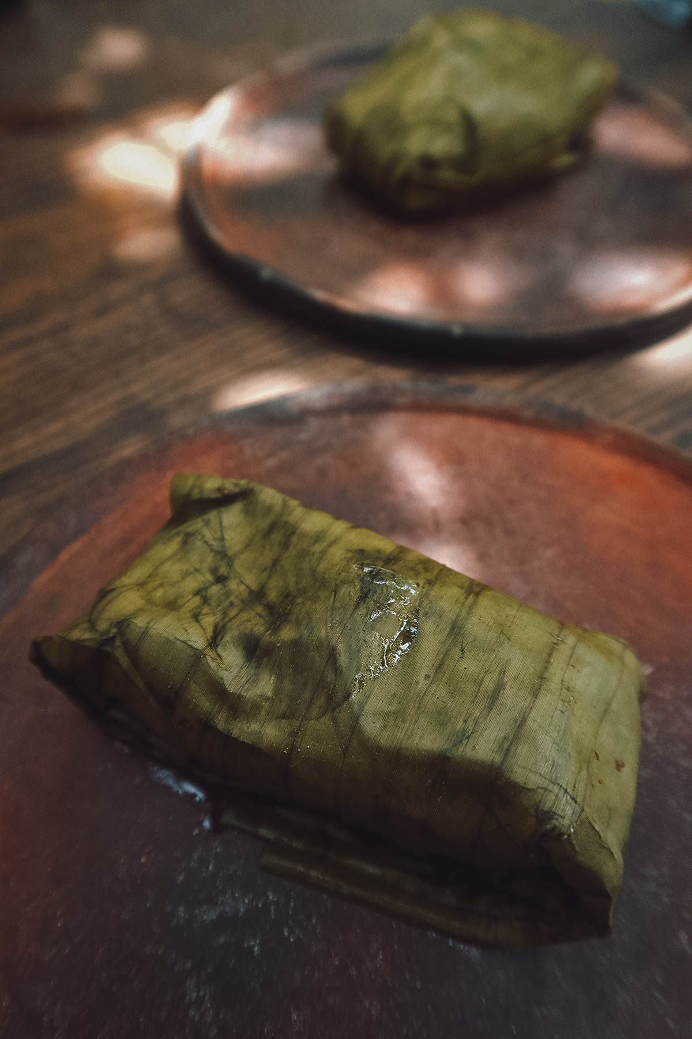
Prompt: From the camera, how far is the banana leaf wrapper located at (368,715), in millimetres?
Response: ~257 millimetres

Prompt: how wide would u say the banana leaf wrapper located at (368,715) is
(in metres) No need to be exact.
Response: ~0.08 metres

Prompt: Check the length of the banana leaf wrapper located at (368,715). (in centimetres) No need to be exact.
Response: ~14 centimetres

